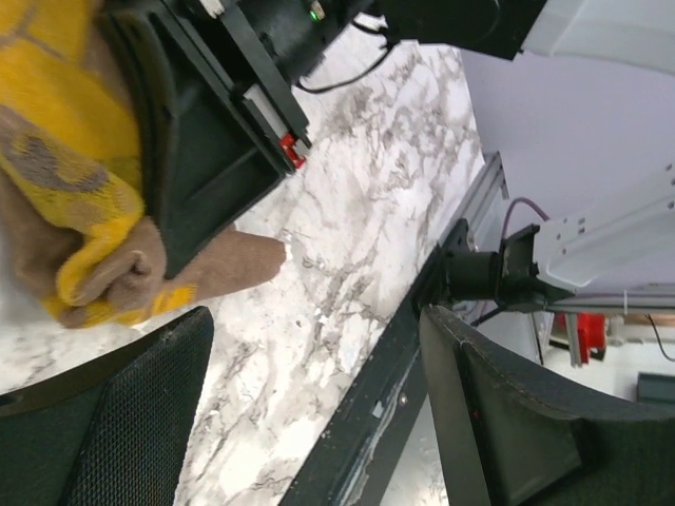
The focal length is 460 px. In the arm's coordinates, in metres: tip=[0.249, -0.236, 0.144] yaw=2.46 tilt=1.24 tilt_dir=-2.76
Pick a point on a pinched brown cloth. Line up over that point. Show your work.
Pinched brown cloth: at (12, 55)
Going straight down, the gripper lands at: (130, 312)
Gap right in the image ≈ -0.051 m
Gap up in the image ≈ 0.104 m
Image right, in the arm's axes = (cos(yaw), sin(yaw)) = (cos(2.46), sin(2.46)) = (-0.777, 0.630)
Image up, in the arm's axes = (-sin(yaw), cos(yaw)) = (-0.630, -0.777)
Move = gap right × image right + gap up × image up = -0.051 × (-0.777, 0.630) + 0.104 × (-0.630, -0.777) = (-0.026, -0.113) m
Goal = tip + move = (0.249, -0.236) + (-0.026, -0.113) = (0.223, -0.349) m
Distance to move = √((-0.026)² + (-0.113)²) = 0.116 m
Lined up to begin with (within 0.02 m)? 0.116 ≥ 0.02, so no
